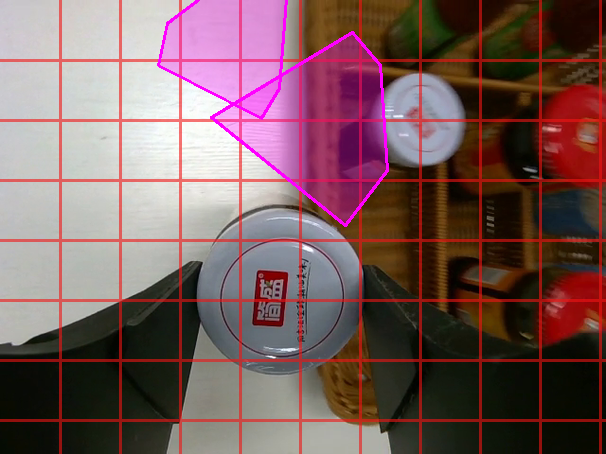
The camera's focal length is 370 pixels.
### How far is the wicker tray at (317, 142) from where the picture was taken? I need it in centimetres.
27.7

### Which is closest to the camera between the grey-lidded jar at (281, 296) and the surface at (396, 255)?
grey-lidded jar at (281, 296)

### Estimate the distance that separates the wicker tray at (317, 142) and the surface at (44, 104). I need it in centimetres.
21.1

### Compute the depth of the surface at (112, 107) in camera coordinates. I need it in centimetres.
29.2

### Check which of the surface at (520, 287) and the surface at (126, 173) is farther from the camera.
surface at (126, 173)

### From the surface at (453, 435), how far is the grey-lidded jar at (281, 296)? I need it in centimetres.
7.4

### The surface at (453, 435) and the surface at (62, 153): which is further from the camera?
surface at (62, 153)

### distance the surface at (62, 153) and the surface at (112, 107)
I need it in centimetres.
5.3

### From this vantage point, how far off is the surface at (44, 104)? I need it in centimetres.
28.1

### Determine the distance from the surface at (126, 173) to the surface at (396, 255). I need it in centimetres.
24.5

